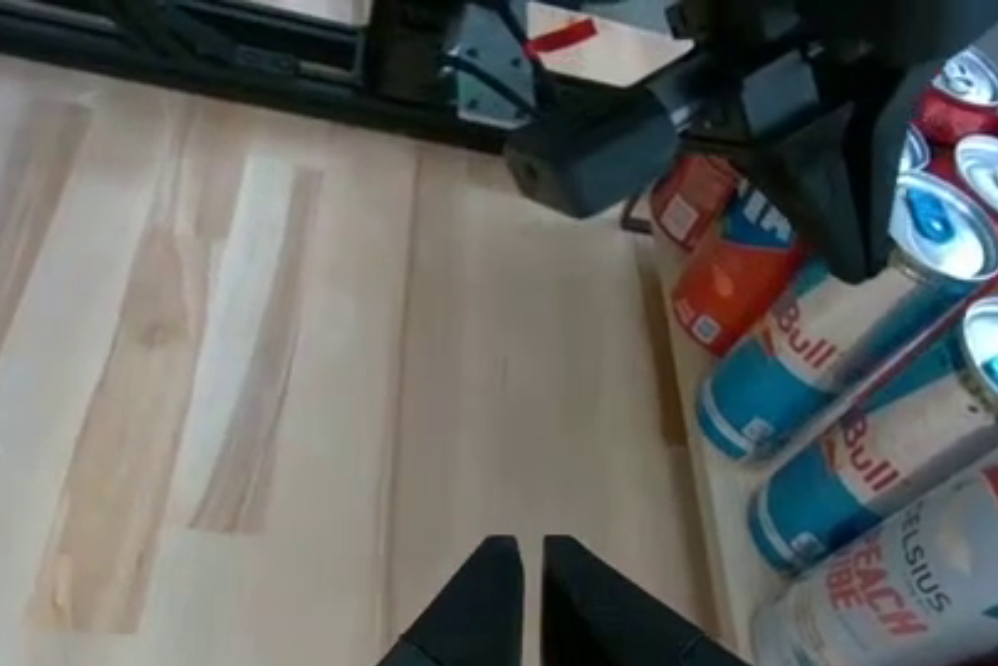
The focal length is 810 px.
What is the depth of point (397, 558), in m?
0.362
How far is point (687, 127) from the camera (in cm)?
23.1
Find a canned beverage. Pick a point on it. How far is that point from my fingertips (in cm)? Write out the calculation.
Where the fingertips would meet: pixel (541, 573), depth ≈ 10.9 cm
Canned beverage: pixel (835, 325), depth ≈ 30.5 cm
Ahead = object depth − fingertip depth = 30.5 − 10.9 = 19.6 cm
Right of the fingertips ≈ 13.1 cm
Down from the fingertips ≈ -6.1 cm
Straight-line distance = √(ahead² + right² + down²) = √(19.6² + 13.1² + (-6.1)²) = 24.4 cm
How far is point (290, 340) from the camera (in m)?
0.409
